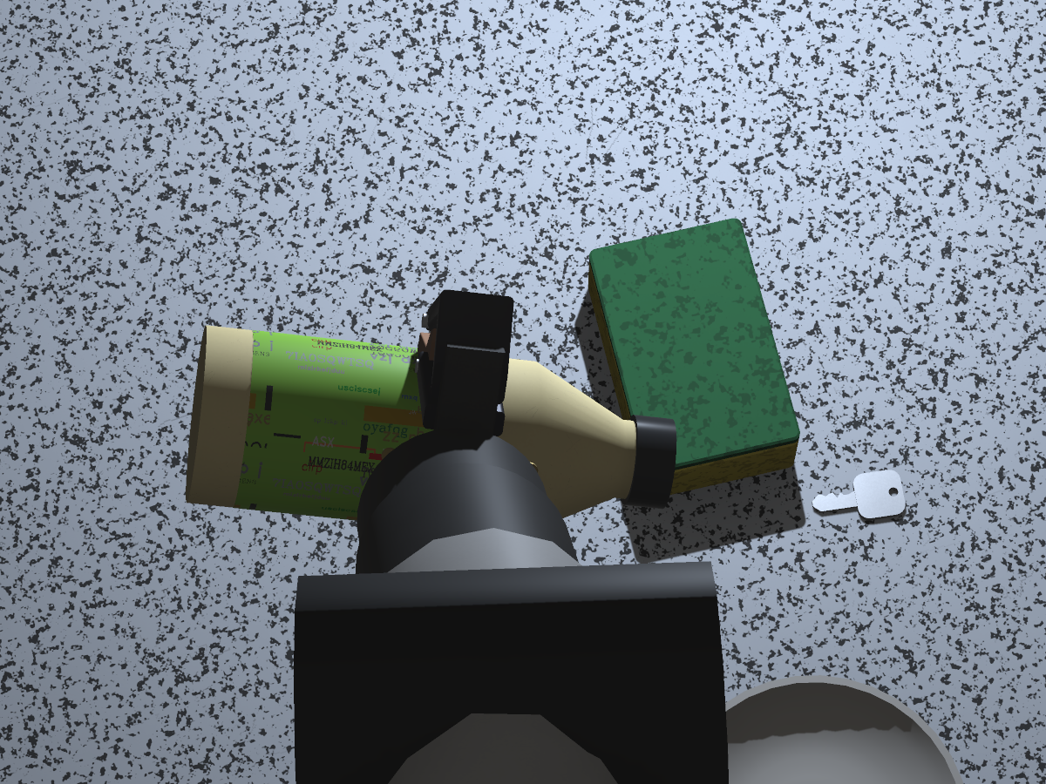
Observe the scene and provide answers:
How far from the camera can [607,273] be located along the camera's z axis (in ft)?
5.04

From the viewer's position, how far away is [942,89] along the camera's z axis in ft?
5.27

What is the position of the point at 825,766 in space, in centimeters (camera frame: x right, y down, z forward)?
(12.5, 15.5, 149.9)

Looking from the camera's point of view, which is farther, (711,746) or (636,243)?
(636,243)

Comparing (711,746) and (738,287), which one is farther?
(738,287)

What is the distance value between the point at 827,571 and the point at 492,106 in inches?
10.15

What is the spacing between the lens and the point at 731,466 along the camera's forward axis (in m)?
1.52

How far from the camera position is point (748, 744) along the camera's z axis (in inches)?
58.93

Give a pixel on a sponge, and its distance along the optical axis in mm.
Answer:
[696,350], 1523 mm

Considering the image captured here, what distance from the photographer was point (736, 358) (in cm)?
152.2

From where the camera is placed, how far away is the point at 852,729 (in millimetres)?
1498

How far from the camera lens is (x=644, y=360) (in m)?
1.52

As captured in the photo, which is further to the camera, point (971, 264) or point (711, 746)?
point (971, 264)

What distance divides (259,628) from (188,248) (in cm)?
17.6

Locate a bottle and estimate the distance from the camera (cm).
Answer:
(366, 402), 115.7 cm

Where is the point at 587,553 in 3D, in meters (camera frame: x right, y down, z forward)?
(0.027, 0.068, 1.535)

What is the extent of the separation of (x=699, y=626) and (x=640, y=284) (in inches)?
25.13

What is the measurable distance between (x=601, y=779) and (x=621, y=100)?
757mm

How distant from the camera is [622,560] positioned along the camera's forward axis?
1534mm
